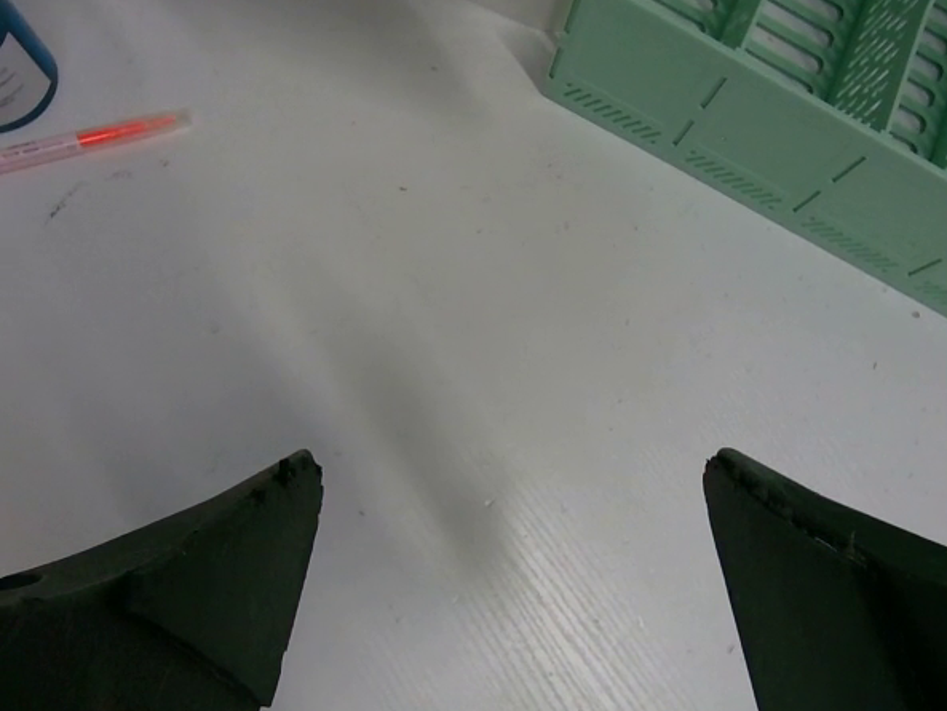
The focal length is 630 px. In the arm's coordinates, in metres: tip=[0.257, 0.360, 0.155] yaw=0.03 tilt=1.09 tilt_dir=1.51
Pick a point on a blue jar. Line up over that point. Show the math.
Blue jar: pixel (26, 61)
Spot straight below the gripper: (456, 494)
Gap right in the image ≈ -0.209 m
Gap up in the image ≈ 0.198 m
Image right, in the arm's axes = (cos(yaw), sin(yaw)) = (cos(0.03), sin(0.03)) = (1.000, 0.030)
Image up, in the arm's axes = (-sin(yaw), cos(yaw)) = (-0.030, 1.000)
Move = gap right · image right + gap up · image up = -0.209 · (1.000, 0.030) + 0.198 · (-0.030, 1.000) = (-0.215, 0.192) m
Goal = tip + move = (0.257, 0.360) + (-0.215, 0.192) = (0.042, 0.552) m
Distance to move = √((-0.215)² + 0.192²) = 0.288 m
Lined up already (within 0.02 m)? 0.288 ≥ 0.02, so no
